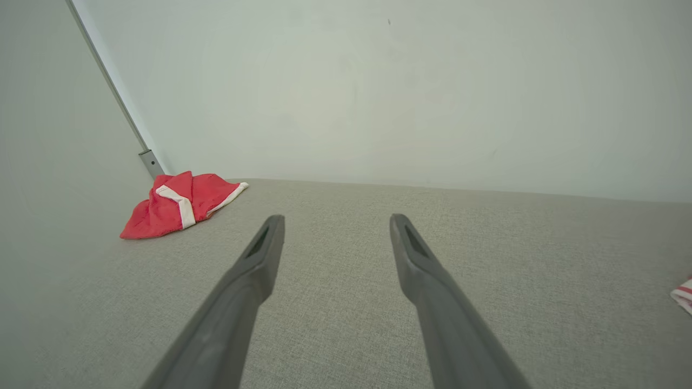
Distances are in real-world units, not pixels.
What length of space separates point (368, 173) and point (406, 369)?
1.556 feet

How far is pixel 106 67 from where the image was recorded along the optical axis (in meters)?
0.81

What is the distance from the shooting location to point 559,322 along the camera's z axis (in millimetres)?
192

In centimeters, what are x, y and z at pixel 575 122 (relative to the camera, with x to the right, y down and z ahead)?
(37.2, -11.4, 41.7)

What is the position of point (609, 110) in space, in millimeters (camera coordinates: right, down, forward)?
(406, -126, 391)

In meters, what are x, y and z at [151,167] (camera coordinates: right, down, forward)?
(-0.688, -0.089, 0.931)

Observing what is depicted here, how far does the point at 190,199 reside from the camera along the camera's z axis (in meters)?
0.44

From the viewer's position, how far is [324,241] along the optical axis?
31.9 cm

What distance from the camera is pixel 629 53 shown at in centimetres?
34.9

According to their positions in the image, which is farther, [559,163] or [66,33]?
[66,33]

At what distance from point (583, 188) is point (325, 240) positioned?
47.1 centimetres

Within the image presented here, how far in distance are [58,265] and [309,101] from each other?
871 millimetres

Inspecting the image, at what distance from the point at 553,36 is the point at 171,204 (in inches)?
25.36

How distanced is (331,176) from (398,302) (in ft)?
1.57

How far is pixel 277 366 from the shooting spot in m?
0.21

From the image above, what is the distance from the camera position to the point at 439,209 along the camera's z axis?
34.5 cm

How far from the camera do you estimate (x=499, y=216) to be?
31.3cm

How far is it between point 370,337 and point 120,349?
0.804 feet

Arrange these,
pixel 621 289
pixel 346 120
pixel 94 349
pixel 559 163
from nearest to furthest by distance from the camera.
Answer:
pixel 621 289 → pixel 94 349 → pixel 559 163 → pixel 346 120

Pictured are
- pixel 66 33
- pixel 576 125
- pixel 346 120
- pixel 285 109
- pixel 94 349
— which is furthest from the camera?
pixel 66 33

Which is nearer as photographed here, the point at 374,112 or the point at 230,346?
the point at 230,346

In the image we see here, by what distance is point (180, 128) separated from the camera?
32.81 inches
